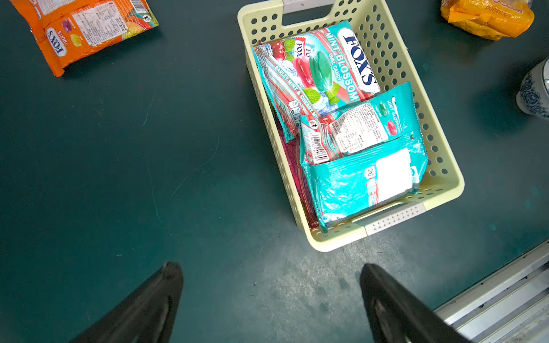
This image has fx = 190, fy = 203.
What's the camera depth reading for the orange candy packet near (86, 29)?
0.277 m
Which is farther away in this picture, the spot at (454, 223) or the spot at (369, 216)?
The spot at (454, 223)
Tell me the distance from the viewpoint to the pale yellow basket near (395, 59).
0.271 m
How far is the spot at (129, 126) from where the picture was taken?
0.282 m
